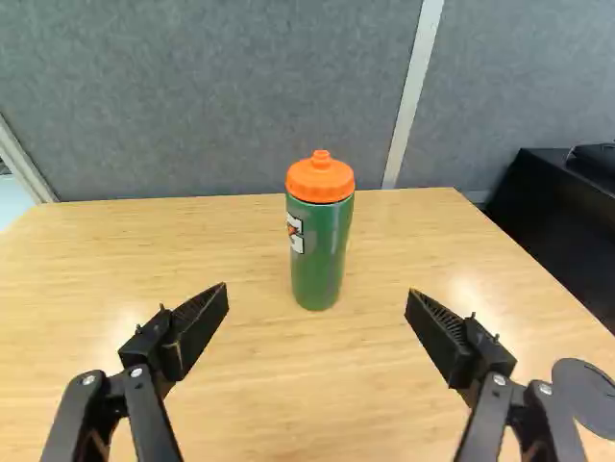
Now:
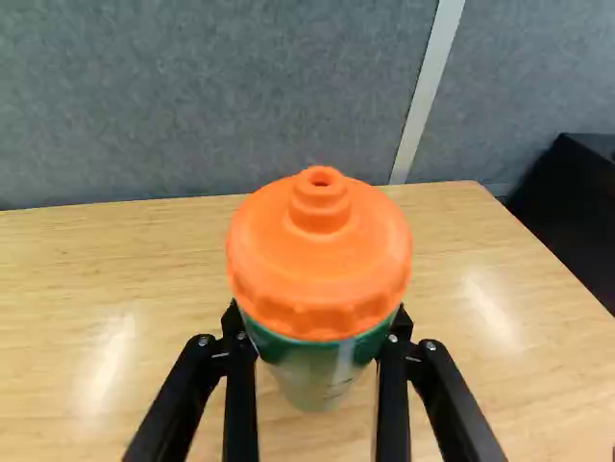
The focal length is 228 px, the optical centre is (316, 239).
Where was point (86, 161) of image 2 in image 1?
[141, 163]
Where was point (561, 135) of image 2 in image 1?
[521, 149]
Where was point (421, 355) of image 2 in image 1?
on the gripper
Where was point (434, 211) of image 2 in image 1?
[417, 208]
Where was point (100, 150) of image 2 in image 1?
[153, 155]
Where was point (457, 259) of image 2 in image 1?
[433, 241]
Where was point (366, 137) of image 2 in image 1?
[361, 150]
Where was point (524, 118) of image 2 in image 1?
[488, 137]
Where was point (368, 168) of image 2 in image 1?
[363, 176]
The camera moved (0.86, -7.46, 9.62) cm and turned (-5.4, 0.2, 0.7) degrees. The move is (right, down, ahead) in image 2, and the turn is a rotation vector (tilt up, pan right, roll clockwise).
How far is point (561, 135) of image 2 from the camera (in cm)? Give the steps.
Match in image 1: (521, 149)
Lens distortion: too large to triangulate
Depth ≈ 49.3 cm
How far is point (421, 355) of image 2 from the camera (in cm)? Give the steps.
Match in image 1: it moves with the camera, so can't triangulate
Depth ≈ 11.9 cm
